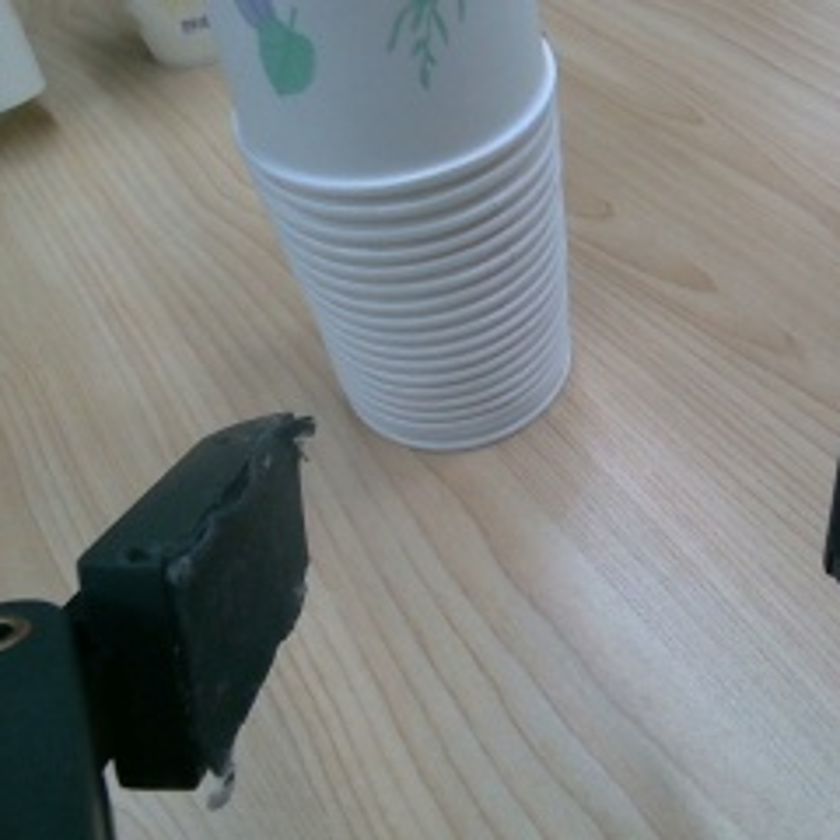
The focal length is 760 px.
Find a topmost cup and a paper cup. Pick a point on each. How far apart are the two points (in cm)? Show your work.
Topmost cup: at (379, 82), depth ≈ 13.4 cm
Paper cup: at (183, 40), depth ≈ 35.7 cm
Gap across the image ≈ 17.7 cm
Depth gap = 35.7 − 13.4 = 22.3 cm
Straight-line distance = √(gap across the image² + depth gap²) = √(17.7² + 22.3²) = 28.5 cm
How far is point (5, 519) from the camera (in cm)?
22.5
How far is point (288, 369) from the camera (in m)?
0.248
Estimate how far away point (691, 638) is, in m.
0.184
